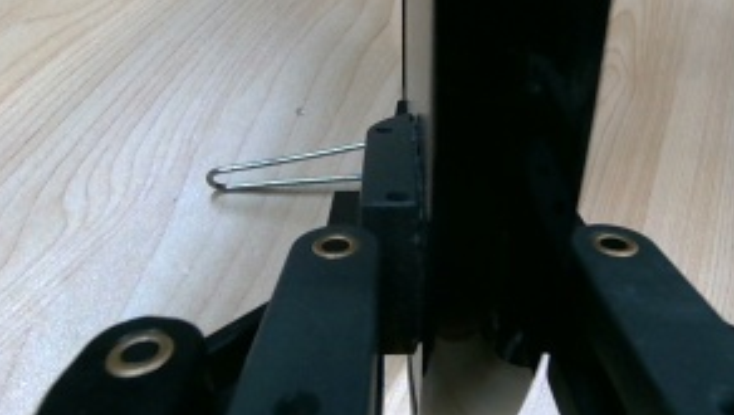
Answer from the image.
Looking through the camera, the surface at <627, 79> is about 10.6 in away.
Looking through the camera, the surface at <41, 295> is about 7.2 in away.
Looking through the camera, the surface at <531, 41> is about 2.3 in away.
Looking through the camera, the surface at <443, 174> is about 2.7 in away.
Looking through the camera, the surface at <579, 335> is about 2.9 in away.
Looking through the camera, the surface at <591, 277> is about 2.8 in away.
